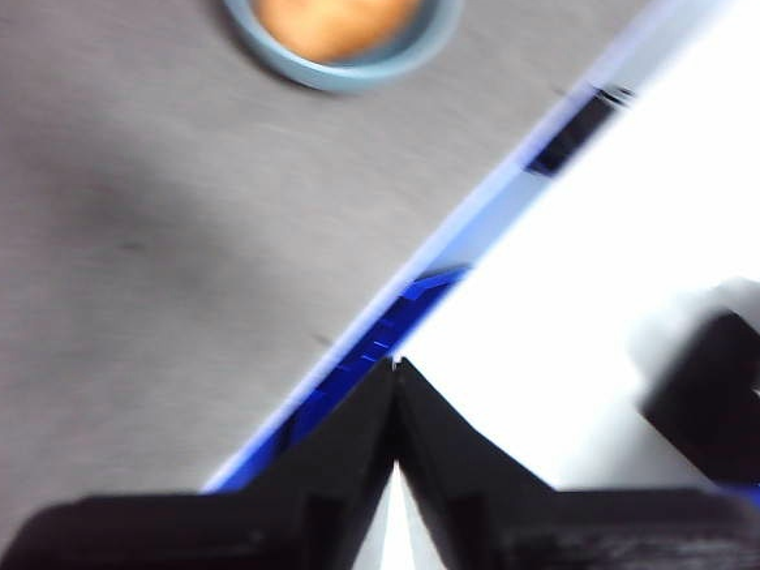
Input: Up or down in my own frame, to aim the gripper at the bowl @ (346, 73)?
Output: Up
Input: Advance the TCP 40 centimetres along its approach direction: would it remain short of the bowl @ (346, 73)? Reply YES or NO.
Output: NO
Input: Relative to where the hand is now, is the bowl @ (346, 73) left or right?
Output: Left
